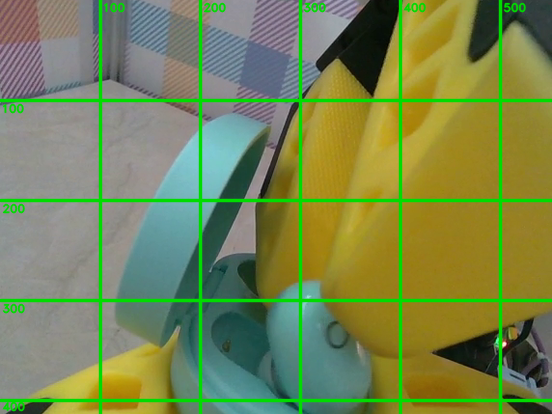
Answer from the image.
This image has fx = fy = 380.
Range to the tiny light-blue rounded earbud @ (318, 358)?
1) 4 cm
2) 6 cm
2
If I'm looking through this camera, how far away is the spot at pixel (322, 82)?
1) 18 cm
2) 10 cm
2
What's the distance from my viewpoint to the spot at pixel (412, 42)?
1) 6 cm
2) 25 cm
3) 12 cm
1
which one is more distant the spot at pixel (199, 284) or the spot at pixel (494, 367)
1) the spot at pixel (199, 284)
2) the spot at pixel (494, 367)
2
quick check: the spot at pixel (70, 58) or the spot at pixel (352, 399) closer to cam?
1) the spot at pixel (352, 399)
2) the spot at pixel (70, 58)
1
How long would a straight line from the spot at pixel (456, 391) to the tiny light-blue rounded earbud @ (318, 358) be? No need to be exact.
3 cm
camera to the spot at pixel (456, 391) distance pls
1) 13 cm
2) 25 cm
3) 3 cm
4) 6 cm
4
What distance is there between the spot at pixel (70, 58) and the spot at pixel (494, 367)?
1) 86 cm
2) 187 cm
1
